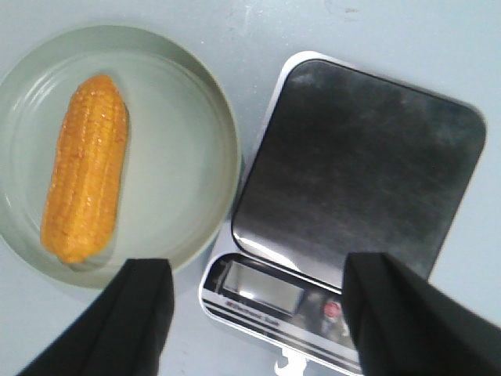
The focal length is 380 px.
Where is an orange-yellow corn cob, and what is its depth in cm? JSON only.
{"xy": [79, 217], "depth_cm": 26.4}
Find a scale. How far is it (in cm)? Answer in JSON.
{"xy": [365, 158], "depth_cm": 25.5}
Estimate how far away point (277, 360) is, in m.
0.298
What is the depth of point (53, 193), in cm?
26.7
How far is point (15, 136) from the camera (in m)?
0.302
